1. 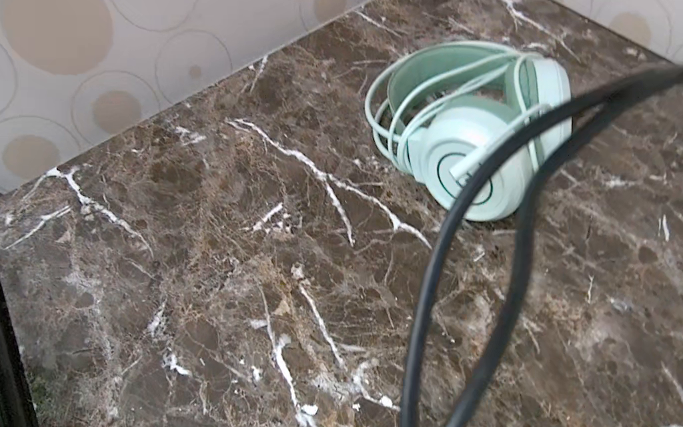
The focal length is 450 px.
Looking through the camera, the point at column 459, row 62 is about 0.49 meters away.
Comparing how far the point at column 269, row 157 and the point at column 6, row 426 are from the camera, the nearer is the point at column 6, row 426.
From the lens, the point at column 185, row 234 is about 0.46 meters away.
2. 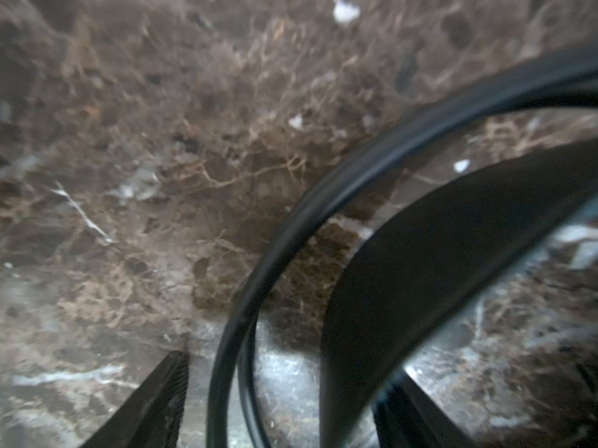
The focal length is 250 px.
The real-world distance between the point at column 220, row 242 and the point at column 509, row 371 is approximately 0.12 meters.
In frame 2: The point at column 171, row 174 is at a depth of 0.08 meters.
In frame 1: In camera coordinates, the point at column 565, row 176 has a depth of 0.43 meters.
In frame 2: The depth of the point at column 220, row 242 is 0.09 meters.
